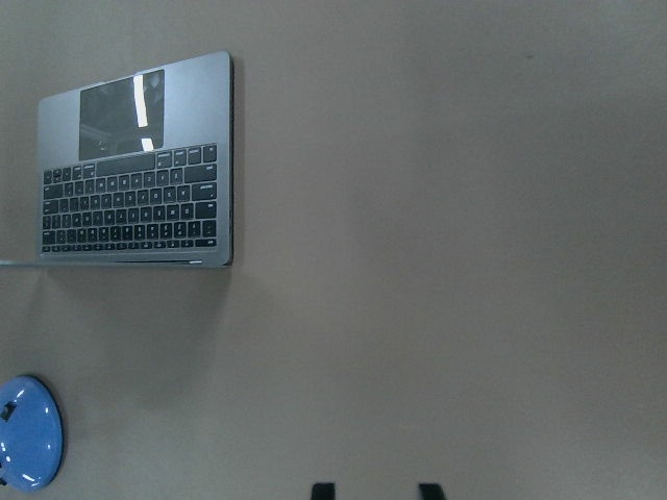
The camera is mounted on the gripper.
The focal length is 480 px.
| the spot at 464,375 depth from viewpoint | 0.365 m |
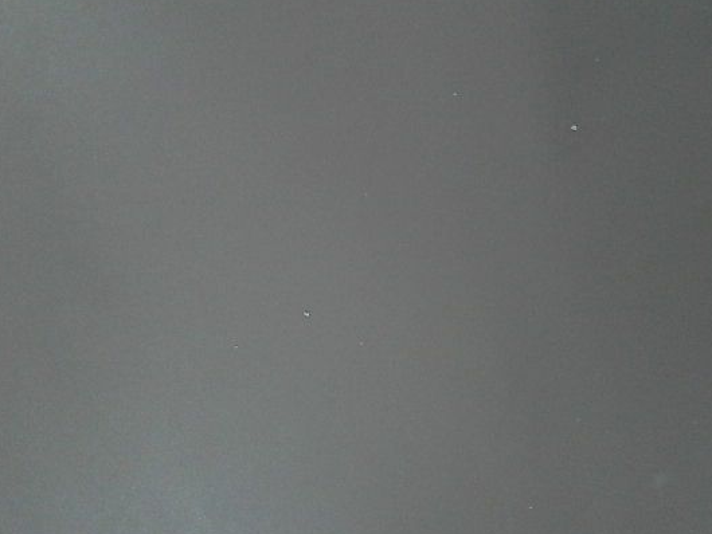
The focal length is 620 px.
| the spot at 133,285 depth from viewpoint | 0.364 m |
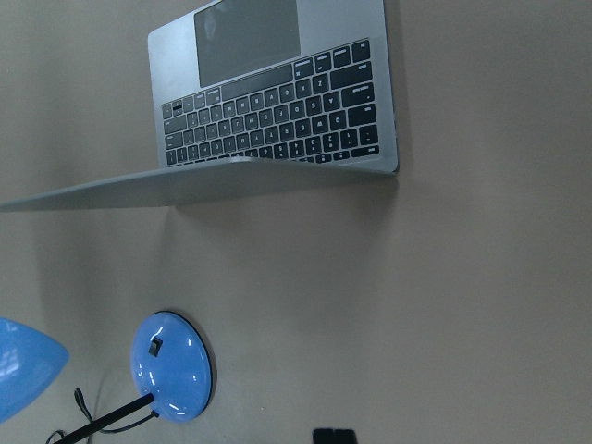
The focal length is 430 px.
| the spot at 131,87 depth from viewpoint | 0.566 m |
